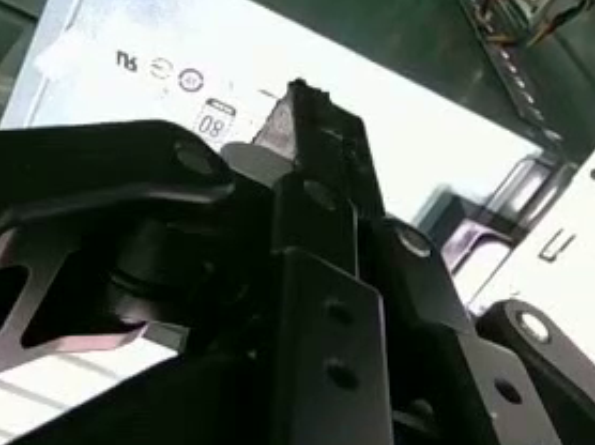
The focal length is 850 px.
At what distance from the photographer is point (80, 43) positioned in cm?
21.1

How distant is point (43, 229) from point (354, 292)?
0.036 metres

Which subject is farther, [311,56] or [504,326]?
[311,56]

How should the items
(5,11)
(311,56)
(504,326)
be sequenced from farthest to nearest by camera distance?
(5,11), (311,56), (504,326)

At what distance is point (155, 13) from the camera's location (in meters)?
0.207

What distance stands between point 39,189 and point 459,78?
0.167 meters

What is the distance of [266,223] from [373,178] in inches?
1.28

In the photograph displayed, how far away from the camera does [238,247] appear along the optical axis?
115 mm

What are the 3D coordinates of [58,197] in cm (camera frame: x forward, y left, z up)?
(9.6, 2.7, 0.3)

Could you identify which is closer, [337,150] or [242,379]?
[242,379]

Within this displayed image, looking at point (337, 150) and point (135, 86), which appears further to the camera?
point (135, 86)

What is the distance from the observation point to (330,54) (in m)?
0.213

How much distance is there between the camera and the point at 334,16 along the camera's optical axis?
0.751 feet

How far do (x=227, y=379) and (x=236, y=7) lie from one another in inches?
5.29

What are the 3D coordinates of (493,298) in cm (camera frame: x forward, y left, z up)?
(24.0, -5.4, -2.1)

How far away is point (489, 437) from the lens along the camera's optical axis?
88 millimetres

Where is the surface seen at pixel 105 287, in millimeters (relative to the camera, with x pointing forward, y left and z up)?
(112, 26, -9)

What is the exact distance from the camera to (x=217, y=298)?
0.115 m

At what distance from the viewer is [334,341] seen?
90 mm

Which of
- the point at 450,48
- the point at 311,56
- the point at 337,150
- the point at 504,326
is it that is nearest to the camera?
the point at 504,326

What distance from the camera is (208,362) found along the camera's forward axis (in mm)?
93

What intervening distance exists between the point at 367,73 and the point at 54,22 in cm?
8.0
